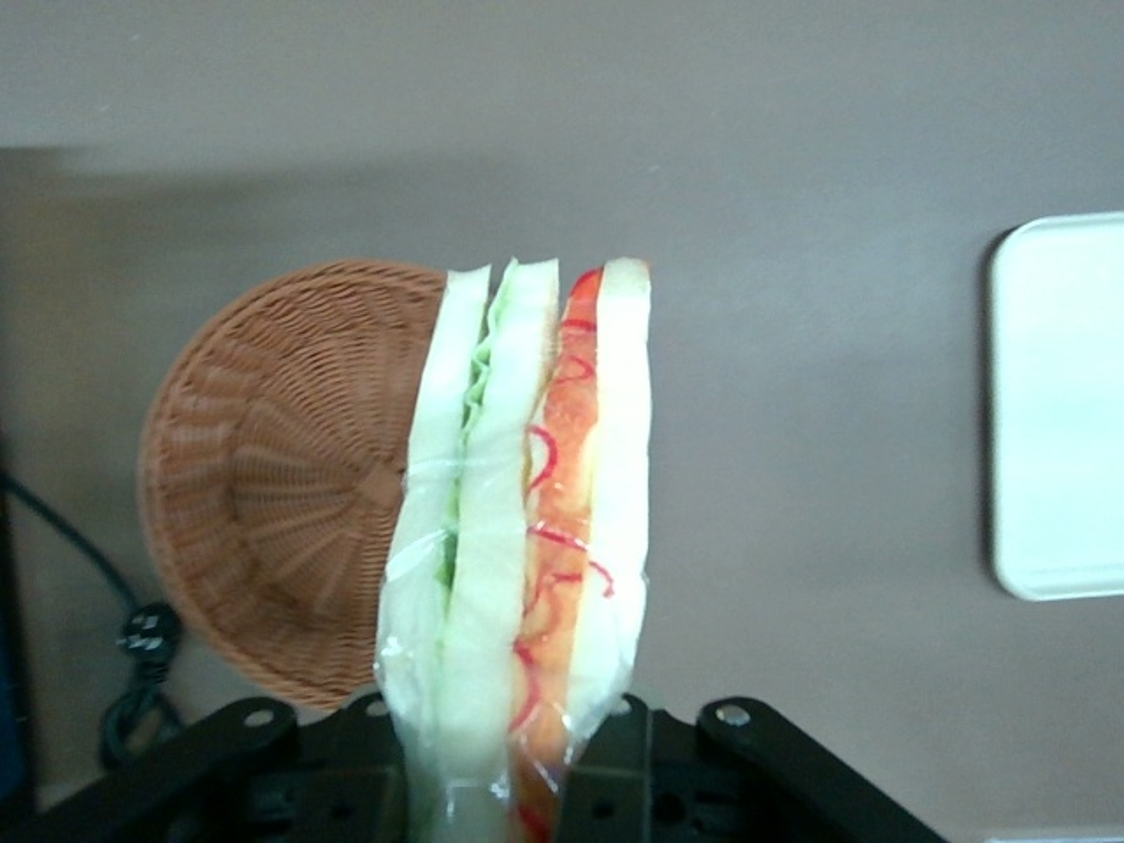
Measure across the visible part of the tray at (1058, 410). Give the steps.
Real size ≈ 26.8 cm
Opposite edges: (1051, 218), (1051, 599)
Size in pixels = 599 - 218 = 381 px
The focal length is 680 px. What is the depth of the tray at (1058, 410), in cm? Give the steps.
Depth = focal length * real size / size in pixels = 680 * 26.8 / 381 = 47.8 cm
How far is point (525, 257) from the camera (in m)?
0.467
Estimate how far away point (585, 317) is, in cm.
14.0
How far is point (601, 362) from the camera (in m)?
0.131
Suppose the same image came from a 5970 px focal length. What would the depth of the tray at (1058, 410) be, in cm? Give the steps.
Depth = focal length * real size / size in pixels = 5970 * 26.8 / 381 = 419.9 cm
